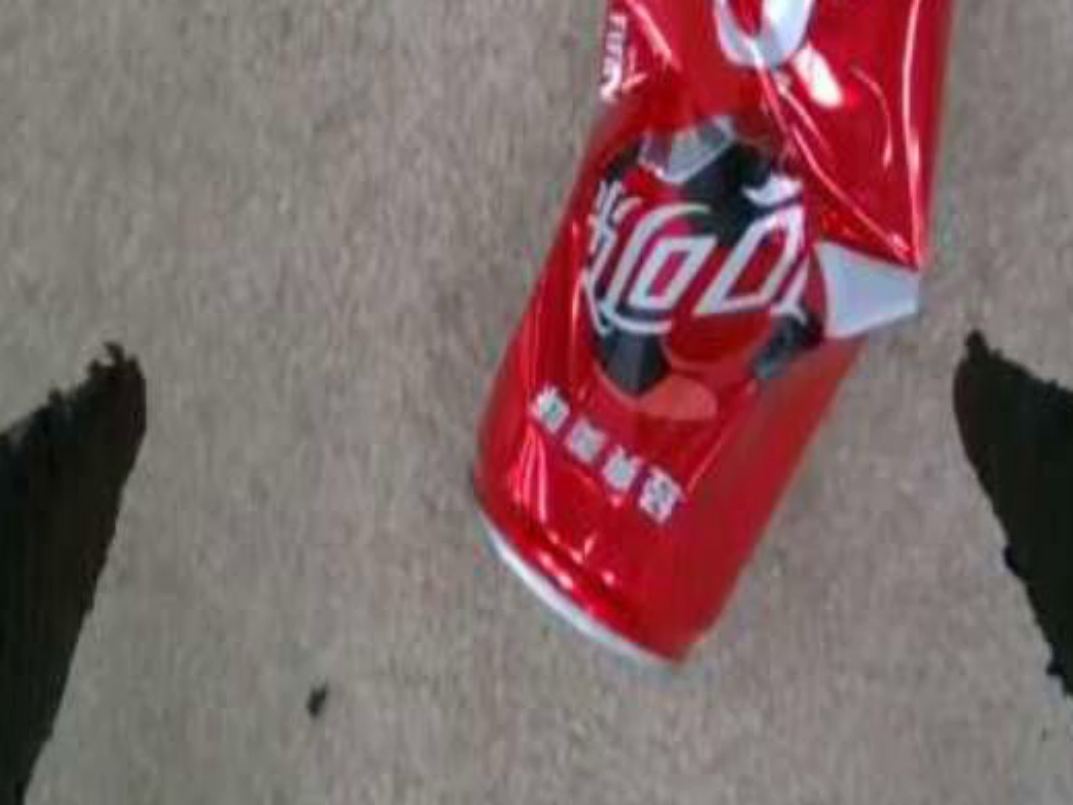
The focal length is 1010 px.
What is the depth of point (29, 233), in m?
0.25
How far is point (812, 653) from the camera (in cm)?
21.1
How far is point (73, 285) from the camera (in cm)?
24.8
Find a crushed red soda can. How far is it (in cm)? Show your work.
Pixel: (744, 223)
Opposite edges: (585, 153), (926, 251)
Size in the image = sqrt((926 - 585)^2 + (251 - 153)^2) = 355 px
Real size: about 6.4 cm
Distance = focal length * real size / size in the image = 1010 * 6.4 / 355 = 18.2 cm
